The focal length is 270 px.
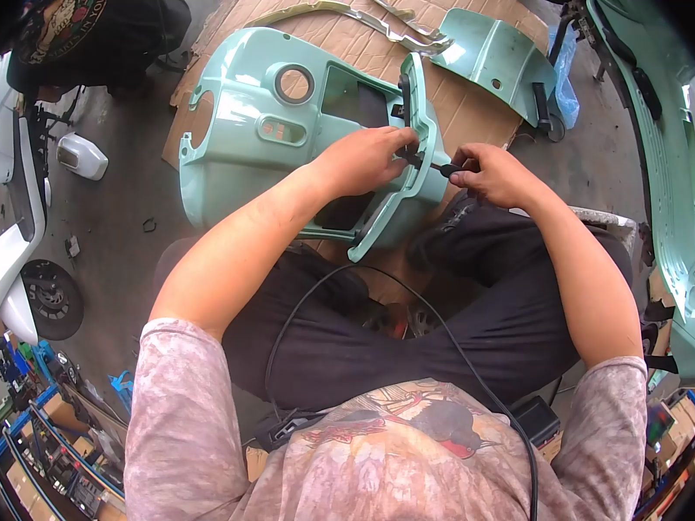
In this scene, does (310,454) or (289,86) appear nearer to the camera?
(310,454)

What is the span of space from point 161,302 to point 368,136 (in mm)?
289

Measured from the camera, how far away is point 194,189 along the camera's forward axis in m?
0.35

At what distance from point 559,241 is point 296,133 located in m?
0.40

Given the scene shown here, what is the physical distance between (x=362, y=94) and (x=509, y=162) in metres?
0.37

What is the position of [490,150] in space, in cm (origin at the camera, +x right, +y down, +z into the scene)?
(18.1, -14.0, 28.5)

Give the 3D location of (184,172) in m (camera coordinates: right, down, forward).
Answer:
(-0.250, -0.138, 0.344)

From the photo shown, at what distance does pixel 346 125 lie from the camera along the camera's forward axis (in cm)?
44.9

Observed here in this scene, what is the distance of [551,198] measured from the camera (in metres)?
0.24

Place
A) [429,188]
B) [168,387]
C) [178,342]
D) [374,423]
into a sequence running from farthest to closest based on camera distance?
[429,188] → [374,423] → [178,342] → [168,387]

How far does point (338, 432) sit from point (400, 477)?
0.08 m

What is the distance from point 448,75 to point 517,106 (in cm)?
19.2

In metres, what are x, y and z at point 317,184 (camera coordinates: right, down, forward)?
(-0.032, -0.084, 0.286)

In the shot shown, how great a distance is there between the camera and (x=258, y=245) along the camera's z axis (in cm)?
25.5

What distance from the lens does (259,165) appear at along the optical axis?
0.38 metres

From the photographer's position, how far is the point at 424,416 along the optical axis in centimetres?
26.1

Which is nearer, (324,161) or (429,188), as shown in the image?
(324,161)

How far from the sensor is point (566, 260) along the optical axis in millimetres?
221

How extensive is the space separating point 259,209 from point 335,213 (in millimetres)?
343

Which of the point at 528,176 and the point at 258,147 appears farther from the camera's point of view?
the point at 258,147

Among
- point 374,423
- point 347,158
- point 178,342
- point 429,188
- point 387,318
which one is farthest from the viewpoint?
point 387,318

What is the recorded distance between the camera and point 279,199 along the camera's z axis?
27.1 centimetres

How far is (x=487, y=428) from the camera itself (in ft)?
0.67
